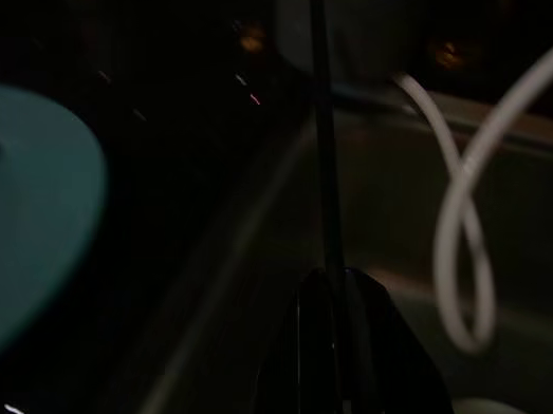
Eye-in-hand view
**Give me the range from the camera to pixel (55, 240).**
Approx. 18.2 centimetres

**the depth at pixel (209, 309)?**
Approx. 21.0 centimetres

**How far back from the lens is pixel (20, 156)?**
Approx. 22.4 centimetres

